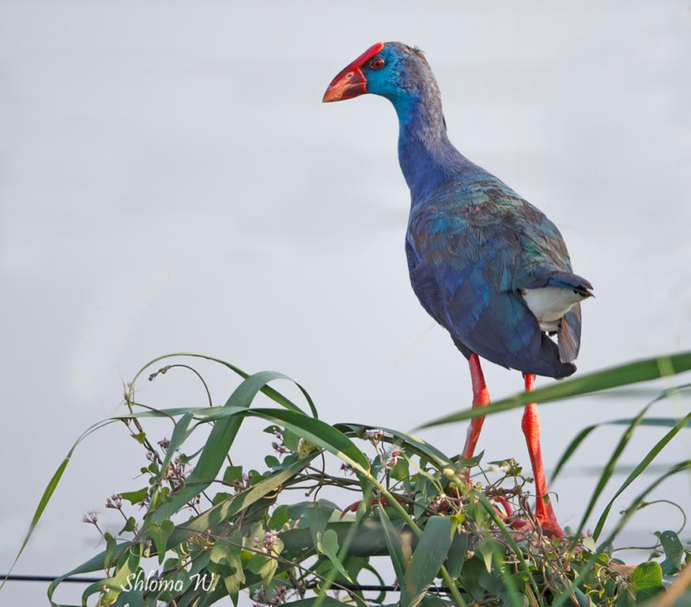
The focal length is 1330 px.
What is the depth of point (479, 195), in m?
1.149
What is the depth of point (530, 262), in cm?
103.7
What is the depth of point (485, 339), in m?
1.052
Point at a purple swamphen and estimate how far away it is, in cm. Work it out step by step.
Location: (473, 247)
Edges: (383, 46), (560, 536)
Size in pixels = sqrt((560 - 383)^2 + (536 - 46)^2) = 521 px
Physical size: about 43.0 cm
Depth = focal length * physical size / size in pixels = 1330 * 43.0 / 521 = 109.8 cm
